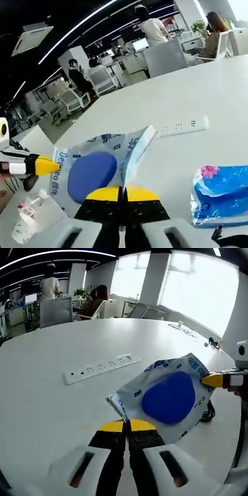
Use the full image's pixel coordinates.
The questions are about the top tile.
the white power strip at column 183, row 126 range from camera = 0.35 metres
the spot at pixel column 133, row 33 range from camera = 2.71 metres
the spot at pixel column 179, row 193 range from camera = 0.21 metres
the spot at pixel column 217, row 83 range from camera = 0.44 metres
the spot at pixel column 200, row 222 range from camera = 0.14 metres
